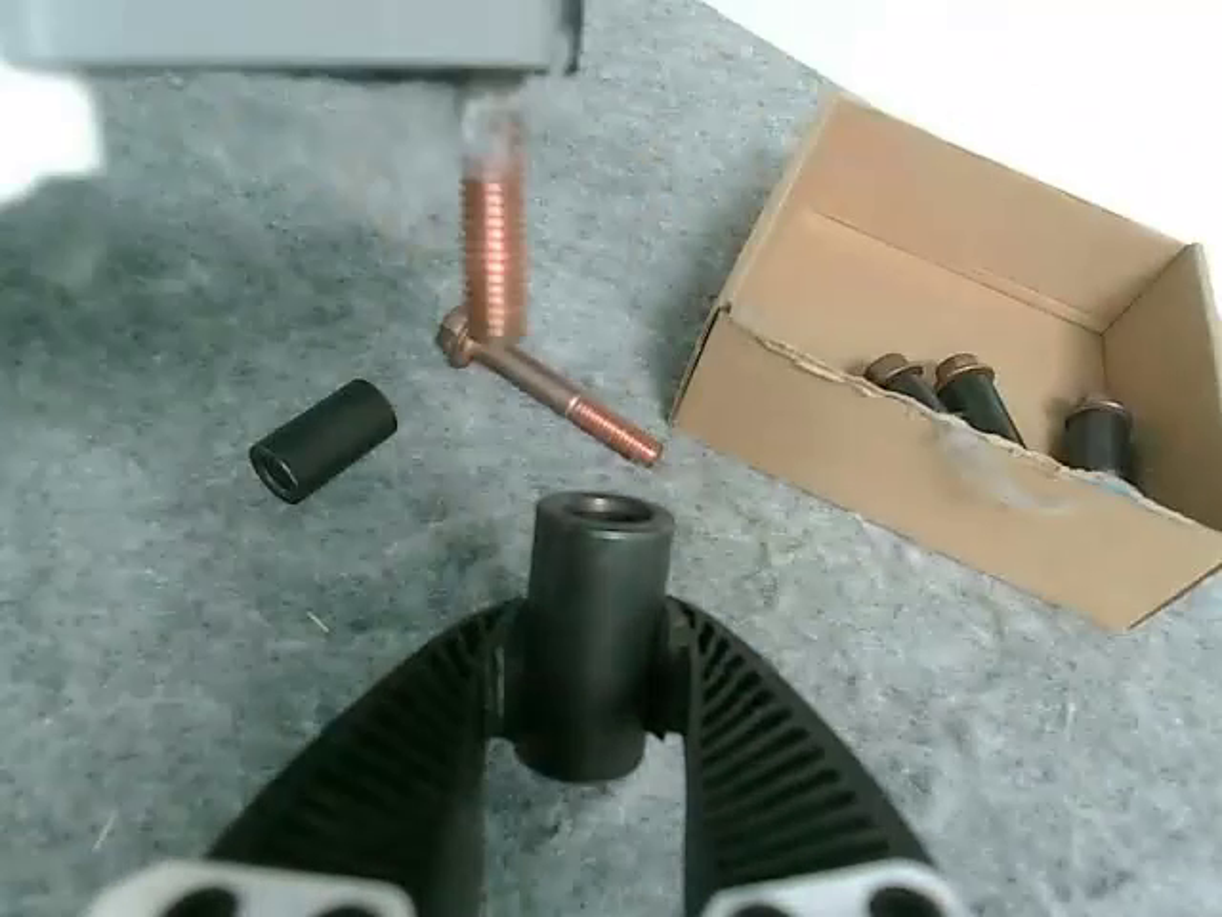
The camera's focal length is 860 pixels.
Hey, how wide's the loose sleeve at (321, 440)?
Roughly 0.018 meters
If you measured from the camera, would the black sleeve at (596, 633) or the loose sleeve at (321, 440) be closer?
The black sleeve
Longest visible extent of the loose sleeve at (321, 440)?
Roughly 0.037 meters
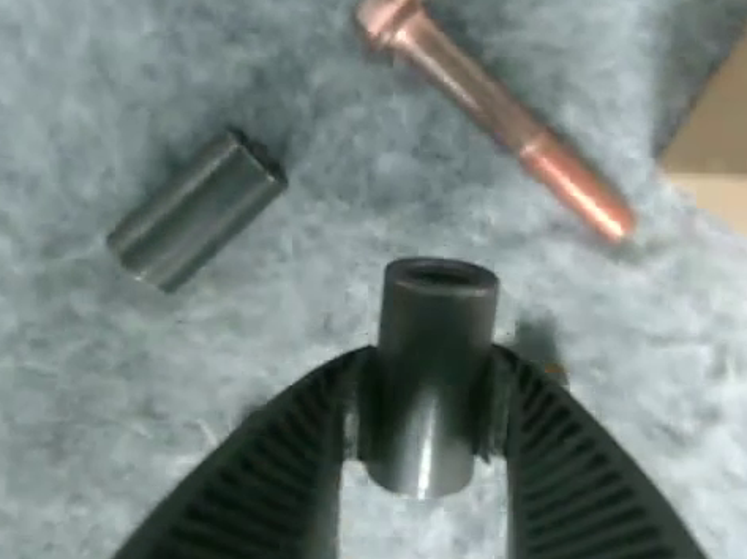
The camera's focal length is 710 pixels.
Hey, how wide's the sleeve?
Roughly 0.021 meters
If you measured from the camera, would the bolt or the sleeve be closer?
The sleeve
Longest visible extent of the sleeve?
Roughly 0.038 meters
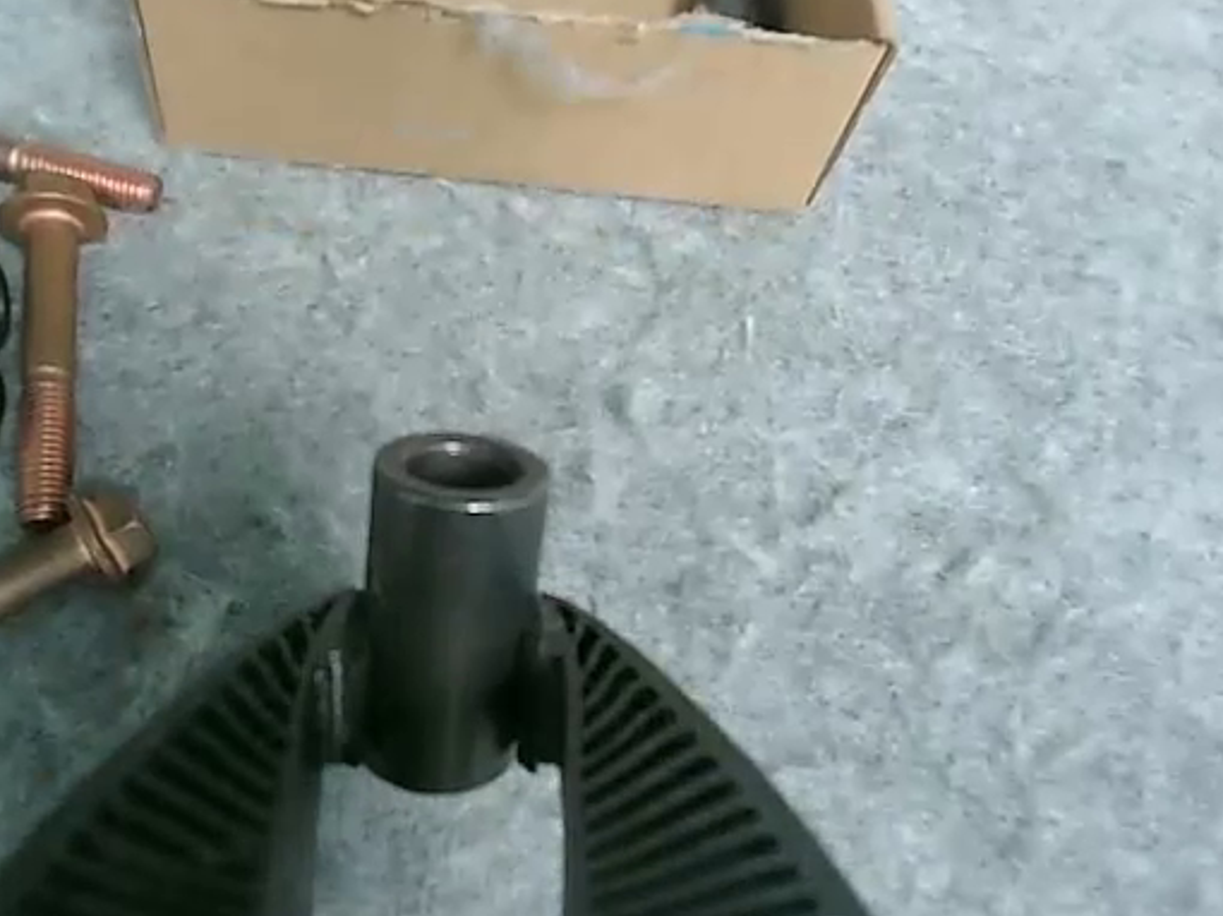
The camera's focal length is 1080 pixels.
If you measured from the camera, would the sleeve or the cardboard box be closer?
The sleeve
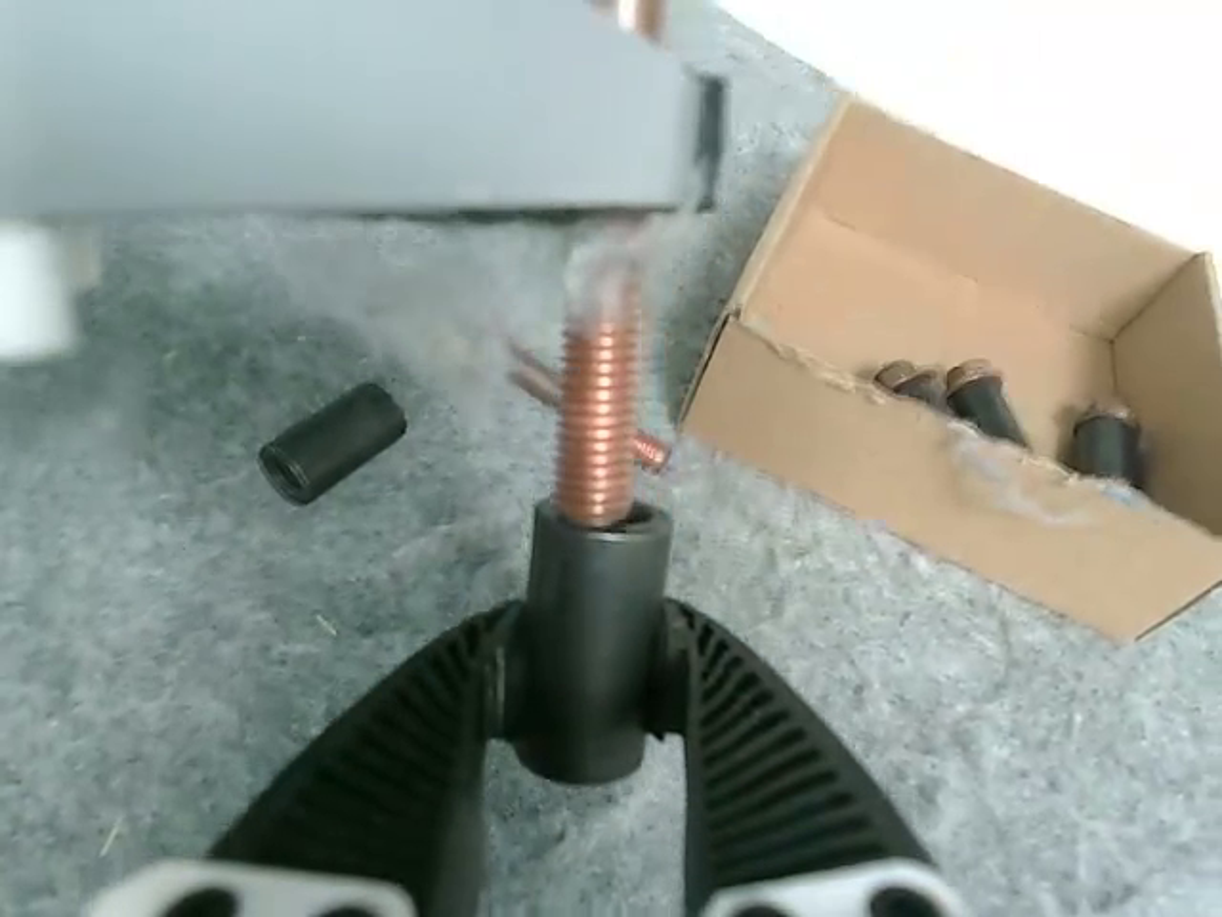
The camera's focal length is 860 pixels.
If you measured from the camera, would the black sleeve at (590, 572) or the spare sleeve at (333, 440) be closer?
The black sleeve
